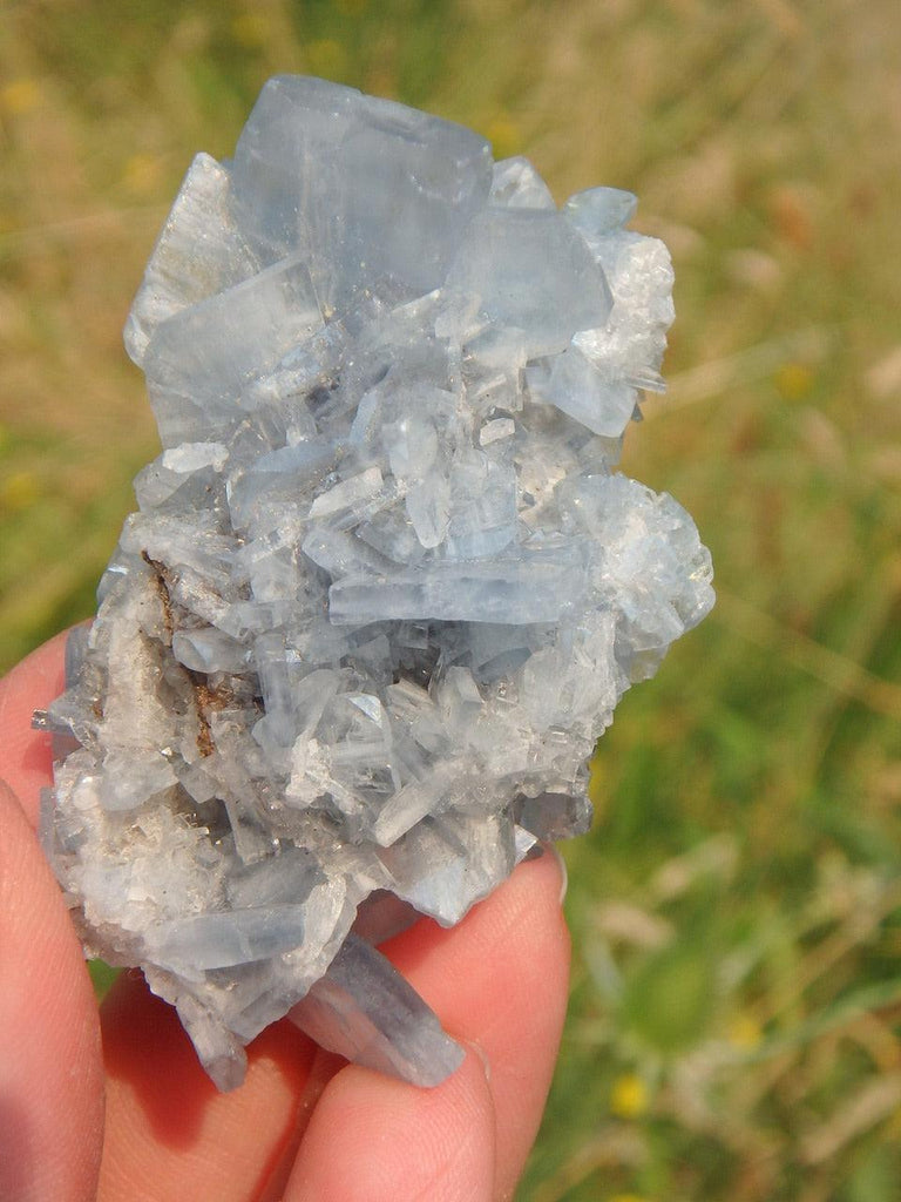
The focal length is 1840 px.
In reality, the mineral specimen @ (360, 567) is 2 inches wide.
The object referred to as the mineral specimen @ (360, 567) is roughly 3 inches long.
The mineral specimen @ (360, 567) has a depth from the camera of 6 inches.
